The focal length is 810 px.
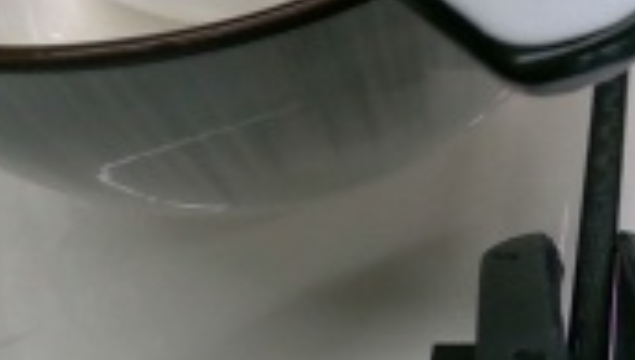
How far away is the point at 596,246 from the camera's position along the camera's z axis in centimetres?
8.7

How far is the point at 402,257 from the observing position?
13.7 centimetres

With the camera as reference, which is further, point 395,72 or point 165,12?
point 165,12

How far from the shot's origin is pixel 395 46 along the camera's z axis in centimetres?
8.2

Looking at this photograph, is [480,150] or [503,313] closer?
[503,313]

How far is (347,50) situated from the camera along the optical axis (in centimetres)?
8.1

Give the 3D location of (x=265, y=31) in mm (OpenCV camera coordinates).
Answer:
(-4, -13, 76)

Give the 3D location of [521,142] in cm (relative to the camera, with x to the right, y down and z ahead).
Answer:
(3.7, -0.7, 14.3)

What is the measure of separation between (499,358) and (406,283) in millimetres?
61

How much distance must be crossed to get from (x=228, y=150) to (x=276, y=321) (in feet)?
0.166

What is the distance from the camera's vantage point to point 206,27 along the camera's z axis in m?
0.077

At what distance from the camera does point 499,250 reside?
0.306 ft

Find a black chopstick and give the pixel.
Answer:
(603, 183)

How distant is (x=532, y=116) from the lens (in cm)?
14.5

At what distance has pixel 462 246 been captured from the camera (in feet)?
0.444

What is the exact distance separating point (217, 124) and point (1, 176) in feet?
0.283

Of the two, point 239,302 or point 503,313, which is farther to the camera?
point 239,302
